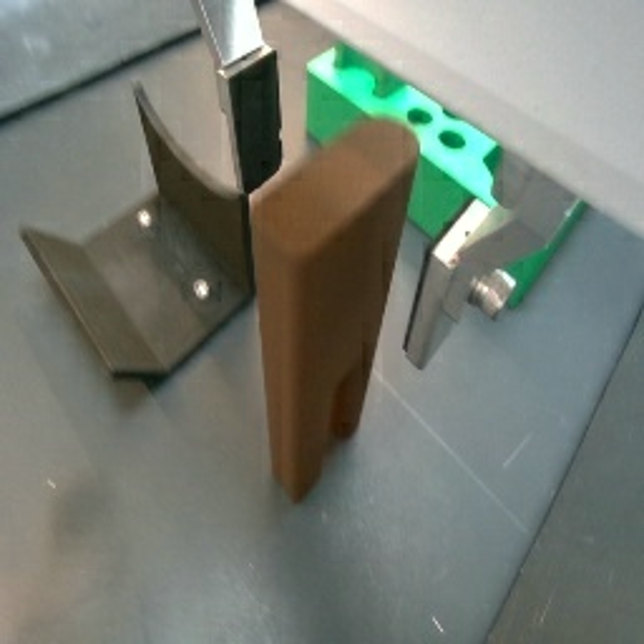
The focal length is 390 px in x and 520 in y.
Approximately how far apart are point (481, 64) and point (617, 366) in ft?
0.878

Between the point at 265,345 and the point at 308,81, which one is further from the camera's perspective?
the point at 308,81

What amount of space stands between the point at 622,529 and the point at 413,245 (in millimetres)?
192

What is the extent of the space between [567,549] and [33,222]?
0.403 metres

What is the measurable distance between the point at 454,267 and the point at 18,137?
1.397ft

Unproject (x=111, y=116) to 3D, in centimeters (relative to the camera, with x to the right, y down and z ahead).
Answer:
(-20.1, -15.3, 38.6)

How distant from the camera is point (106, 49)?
1.353 feet

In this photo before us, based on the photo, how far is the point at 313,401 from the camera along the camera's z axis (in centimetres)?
15.9

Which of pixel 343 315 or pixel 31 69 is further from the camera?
pixel 31 69

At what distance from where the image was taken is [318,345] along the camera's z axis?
0.136 m

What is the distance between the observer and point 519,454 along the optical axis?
0.242 metres

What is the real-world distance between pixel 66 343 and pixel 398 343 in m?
0.228

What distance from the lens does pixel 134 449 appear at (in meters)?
0.233

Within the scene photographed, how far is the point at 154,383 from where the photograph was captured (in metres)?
0.254

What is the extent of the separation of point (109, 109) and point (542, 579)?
17.94 inches

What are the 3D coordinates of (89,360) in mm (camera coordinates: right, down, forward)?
(-150, 20, 260)

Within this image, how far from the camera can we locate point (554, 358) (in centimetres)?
27.5

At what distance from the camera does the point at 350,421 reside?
23.0 centimetres

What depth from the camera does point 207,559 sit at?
208 mm

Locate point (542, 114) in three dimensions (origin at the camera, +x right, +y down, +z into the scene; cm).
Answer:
(3.9, -2.6, 6.6)

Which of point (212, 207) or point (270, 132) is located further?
point (212, 207)

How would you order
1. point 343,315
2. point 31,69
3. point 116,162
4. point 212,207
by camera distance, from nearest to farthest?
point 343,315
point 212,207
point 116,162
point 31,69

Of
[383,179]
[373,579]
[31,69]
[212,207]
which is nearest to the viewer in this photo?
[383,179]
